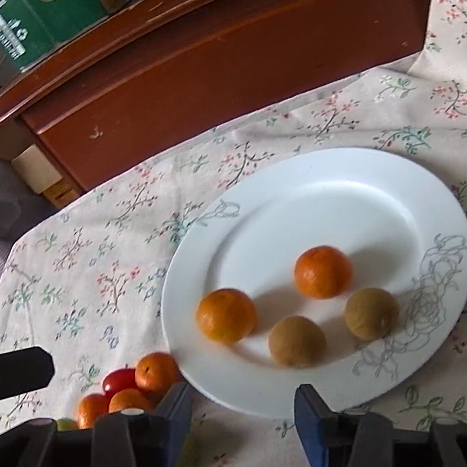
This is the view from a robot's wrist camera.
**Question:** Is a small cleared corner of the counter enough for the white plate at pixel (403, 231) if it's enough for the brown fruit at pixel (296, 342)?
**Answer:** No

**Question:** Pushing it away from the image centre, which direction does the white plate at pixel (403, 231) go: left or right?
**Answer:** Right

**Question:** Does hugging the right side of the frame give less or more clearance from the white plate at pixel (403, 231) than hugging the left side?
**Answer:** Less

